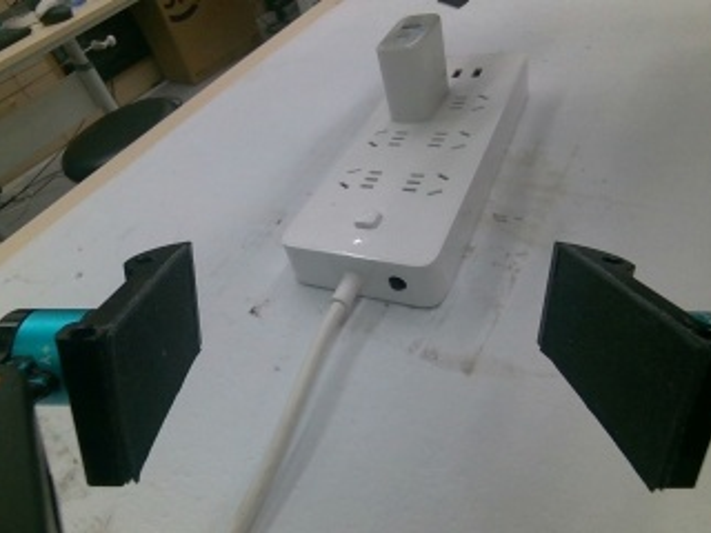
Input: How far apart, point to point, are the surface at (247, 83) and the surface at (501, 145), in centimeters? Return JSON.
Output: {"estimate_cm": 33.7}
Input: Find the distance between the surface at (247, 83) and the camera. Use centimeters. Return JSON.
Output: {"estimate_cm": 53.0}
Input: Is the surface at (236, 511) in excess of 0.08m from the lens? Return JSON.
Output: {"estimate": true}
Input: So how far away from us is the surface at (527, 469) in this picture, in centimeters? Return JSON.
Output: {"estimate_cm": 17.2}
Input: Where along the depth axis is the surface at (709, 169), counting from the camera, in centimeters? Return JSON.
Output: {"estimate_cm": 26.3}
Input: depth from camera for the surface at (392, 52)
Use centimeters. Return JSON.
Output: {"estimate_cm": 28.2}
